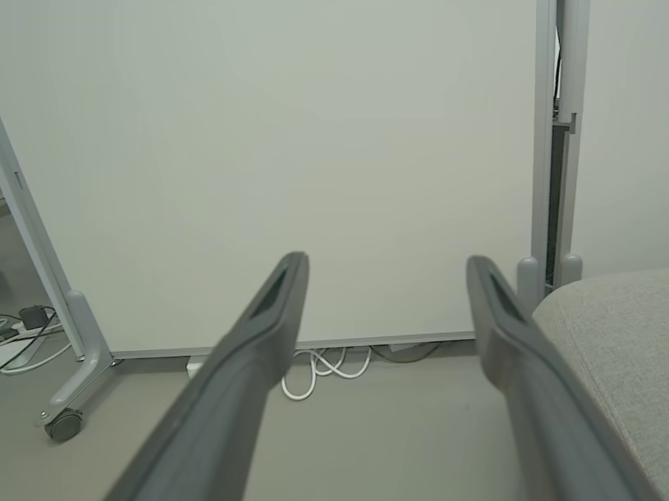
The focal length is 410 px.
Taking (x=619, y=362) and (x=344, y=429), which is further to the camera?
(x=344, y=429)

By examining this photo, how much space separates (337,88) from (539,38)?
329mm

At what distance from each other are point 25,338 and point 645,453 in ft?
5.14

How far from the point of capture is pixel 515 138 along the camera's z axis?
646 millimetres

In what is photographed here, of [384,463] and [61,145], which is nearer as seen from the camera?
[384,463]

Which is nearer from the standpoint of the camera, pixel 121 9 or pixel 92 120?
pixel 121 9

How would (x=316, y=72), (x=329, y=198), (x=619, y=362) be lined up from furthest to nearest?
(x=329, y=198)
(x=316, y=72)
(x=619, y=362)

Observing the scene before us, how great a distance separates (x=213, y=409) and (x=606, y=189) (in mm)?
778

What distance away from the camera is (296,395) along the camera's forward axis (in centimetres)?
86.9

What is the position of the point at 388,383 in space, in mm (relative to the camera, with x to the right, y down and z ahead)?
(114, 281, 845)

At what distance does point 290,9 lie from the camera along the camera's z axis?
0.63 metres

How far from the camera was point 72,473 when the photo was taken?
2.624 ft

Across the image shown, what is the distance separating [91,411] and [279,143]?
2.411 ft

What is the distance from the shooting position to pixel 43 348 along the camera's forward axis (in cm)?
125.5

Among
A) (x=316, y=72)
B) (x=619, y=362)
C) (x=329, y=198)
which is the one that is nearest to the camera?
(x=619, y=362)

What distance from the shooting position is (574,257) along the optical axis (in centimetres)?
70.9

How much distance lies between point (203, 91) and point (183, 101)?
0.141 feet

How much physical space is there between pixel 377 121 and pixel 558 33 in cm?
32.1

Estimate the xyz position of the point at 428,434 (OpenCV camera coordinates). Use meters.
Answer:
(0.169, 0.332, 0.710)

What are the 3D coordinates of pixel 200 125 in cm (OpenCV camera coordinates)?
(-23.4, -22.1, 74.4)

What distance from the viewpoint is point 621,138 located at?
61.1 cm

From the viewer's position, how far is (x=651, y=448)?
0.24 meters

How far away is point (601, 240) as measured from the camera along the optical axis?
0.69m
